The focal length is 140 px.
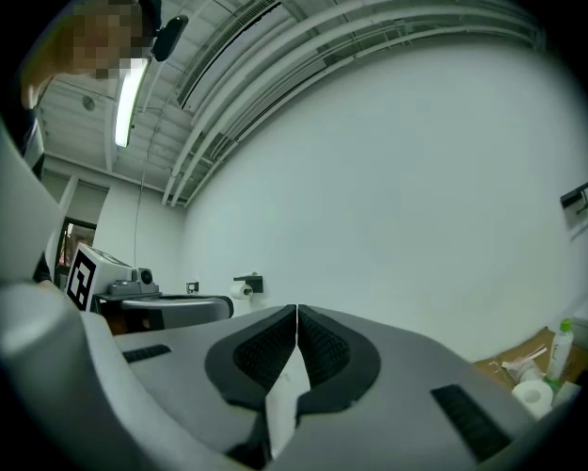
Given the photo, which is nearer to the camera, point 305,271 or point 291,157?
point 305,271

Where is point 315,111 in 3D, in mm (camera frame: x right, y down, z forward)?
(148, -867, 799)

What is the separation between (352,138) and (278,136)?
25.43 inches

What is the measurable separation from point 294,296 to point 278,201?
532 mm

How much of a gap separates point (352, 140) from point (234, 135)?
1352 mm

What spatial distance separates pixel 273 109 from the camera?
39.57 inches

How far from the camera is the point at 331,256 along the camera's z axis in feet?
1.874

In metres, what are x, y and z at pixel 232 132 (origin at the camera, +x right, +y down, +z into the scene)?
(-0.672, -1.122, 1.280)

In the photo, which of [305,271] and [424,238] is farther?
[305,271]

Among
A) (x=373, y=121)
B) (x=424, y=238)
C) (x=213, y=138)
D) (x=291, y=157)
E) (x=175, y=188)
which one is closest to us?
(x=424, y=238)

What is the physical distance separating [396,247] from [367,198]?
22.1cm

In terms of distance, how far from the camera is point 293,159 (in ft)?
2.698

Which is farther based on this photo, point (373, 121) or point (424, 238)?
point (373, 121)

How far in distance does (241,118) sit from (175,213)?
2131 millimetres

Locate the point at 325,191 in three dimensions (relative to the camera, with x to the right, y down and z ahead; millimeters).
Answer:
(151, -207, 644)

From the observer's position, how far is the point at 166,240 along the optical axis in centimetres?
199.0

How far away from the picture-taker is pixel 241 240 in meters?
0.978

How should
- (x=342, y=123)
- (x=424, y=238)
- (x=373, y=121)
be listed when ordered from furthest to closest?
(x=342, y=123) > (x=373, y=121) > (x=424, y=238)

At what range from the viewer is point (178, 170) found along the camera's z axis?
148.9 centimetres

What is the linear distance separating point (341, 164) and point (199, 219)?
1.818 m

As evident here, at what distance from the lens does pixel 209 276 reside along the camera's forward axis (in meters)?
1.219

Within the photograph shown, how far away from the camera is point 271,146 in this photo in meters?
1.002

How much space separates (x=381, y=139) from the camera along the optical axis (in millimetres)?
510
